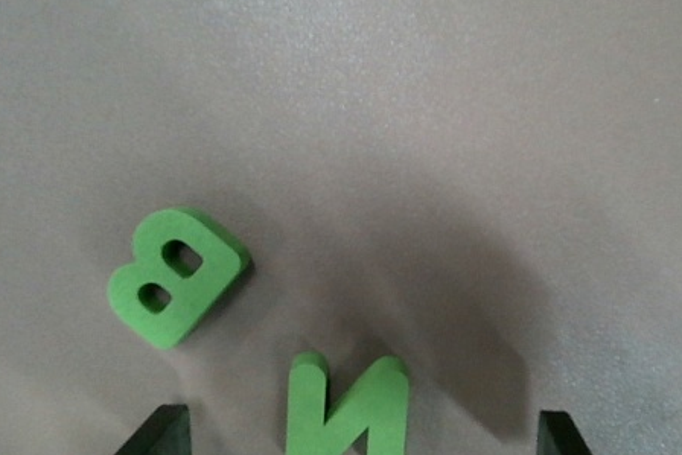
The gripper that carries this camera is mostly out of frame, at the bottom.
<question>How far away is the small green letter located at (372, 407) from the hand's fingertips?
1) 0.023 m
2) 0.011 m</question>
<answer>1) 0.023 m</answer>
